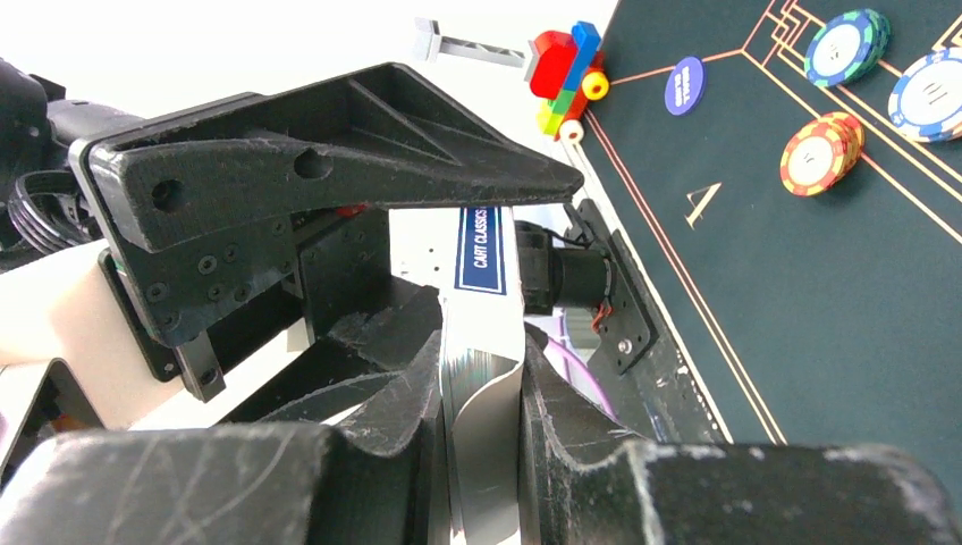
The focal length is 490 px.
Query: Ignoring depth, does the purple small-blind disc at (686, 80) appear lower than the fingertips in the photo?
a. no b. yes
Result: a.
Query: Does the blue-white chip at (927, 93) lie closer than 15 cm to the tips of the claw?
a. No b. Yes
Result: a.
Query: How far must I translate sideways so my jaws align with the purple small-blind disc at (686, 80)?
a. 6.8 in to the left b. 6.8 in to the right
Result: b.
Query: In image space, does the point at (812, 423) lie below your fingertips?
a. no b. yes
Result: b.
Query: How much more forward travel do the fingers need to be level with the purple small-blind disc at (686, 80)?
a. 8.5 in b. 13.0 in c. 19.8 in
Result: b.
